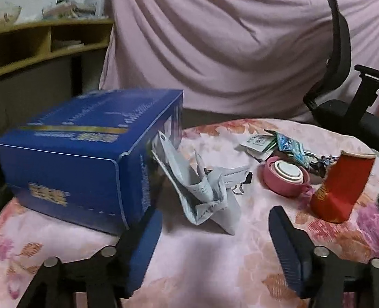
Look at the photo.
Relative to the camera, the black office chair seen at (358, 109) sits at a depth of 19.6 inches.
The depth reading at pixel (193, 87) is 41.5 inches.
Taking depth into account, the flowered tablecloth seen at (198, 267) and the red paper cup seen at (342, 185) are 5.9 inches apart.
